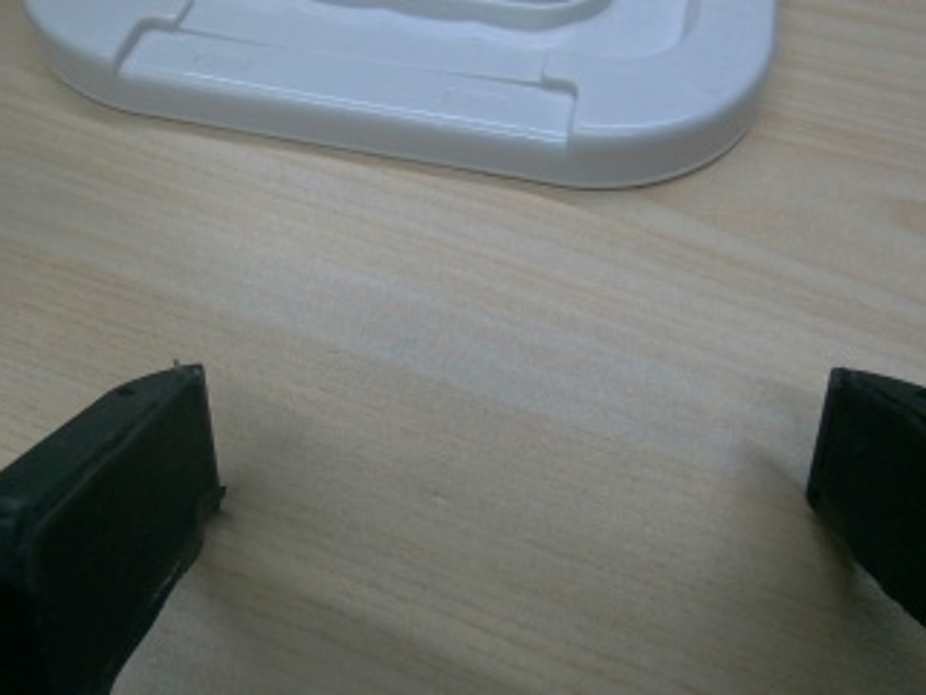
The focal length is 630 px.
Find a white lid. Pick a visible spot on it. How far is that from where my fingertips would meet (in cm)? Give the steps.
Where the fingertips would meet: at (505, 383), depth ≈ 11.2 cm
White lid: at (571, 94), depth ≈ 12.3 cm
Forward = object depth - fingertip depth = 12.3 - 11.2 = 1.1 cm
Right of the fingertips ≈ 1.4 cm
Down from the fingertips ≈ -5.6 cm
Distance = √(forward² + right² + down²) = √(1.1² + 1.4² + (-5.6)²) = 5.9 cm
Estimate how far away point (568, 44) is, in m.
0.136
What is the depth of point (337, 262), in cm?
11.8
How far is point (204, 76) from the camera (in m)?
0.127
